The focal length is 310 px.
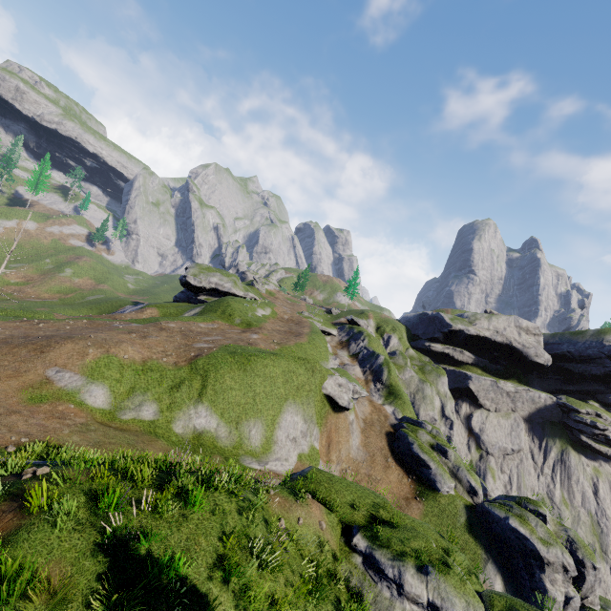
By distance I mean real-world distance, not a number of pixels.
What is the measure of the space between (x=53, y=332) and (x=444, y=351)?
2333 inches

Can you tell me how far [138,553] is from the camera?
7285 millimetres

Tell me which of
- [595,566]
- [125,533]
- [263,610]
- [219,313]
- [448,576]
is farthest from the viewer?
[219,313]

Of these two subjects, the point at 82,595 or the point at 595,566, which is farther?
the point at 595,566

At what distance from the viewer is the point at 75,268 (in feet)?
237

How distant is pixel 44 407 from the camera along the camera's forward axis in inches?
634

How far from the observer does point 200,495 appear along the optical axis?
9070 millimetres

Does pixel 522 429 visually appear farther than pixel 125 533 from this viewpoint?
Yes

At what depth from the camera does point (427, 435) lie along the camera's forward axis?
29.7m

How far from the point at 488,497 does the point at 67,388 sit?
164 ft

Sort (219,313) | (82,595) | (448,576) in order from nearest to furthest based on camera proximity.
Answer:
(82,595)
(448,576)
(219,313)

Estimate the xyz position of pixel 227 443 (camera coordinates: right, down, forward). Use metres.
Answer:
(-5.28, 9.36, 20.72)

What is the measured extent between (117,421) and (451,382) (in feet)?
184

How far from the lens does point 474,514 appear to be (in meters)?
23.8

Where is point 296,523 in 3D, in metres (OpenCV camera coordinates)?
(-0.36, 8.62, 12.08)

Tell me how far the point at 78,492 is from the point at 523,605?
16685mm

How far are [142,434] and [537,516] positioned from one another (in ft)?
92.2

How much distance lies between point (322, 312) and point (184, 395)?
47340 millimetres

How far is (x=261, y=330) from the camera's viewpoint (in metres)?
36.8

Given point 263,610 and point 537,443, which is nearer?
point 263,610

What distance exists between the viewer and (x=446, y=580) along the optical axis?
466 inches

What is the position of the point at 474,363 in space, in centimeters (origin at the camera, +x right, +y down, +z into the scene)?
(3323, 1139, 6025)

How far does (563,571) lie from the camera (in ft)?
64.6
